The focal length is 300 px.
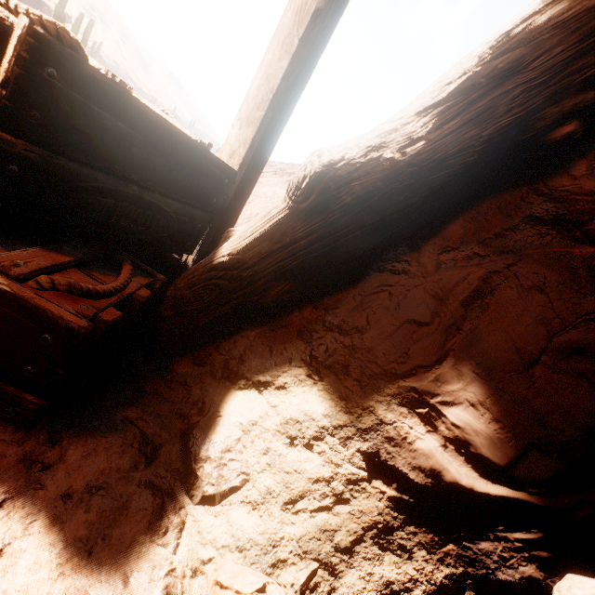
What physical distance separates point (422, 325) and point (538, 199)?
0.62 m

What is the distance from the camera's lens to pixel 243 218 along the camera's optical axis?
353 cm

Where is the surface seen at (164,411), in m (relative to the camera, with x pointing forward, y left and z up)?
(1.36, 0.61, -0.52)

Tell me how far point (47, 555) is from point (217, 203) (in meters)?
1.59

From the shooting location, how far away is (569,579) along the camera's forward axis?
2.97 feet

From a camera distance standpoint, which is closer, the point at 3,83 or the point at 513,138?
the point at 3,83

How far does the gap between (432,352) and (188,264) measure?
5.32 feet

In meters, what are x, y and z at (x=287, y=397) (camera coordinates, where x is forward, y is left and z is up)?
(1.22, 0.04, -0.41)

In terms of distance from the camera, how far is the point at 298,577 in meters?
0.99

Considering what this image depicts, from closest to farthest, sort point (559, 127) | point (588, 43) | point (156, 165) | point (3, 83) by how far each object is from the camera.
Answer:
point (3, 83) → point (588, 43) → point (559, 127) → point (156, 165)

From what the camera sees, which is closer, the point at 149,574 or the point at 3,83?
the point at 3,83

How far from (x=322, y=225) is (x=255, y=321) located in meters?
0.66

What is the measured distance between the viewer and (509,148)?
3.53 ft

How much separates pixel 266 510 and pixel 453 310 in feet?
3.28

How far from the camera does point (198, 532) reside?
3.40 ft

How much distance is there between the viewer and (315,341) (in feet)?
4.38

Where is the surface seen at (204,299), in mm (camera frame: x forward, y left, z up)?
(1494, 469, -12)

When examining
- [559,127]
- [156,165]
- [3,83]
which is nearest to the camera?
[3,83]

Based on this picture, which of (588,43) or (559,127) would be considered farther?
(559,127)

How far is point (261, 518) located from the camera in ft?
3.44

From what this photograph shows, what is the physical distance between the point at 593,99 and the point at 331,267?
1.01 m

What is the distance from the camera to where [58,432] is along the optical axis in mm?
1025

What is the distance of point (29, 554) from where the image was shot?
0.78 m
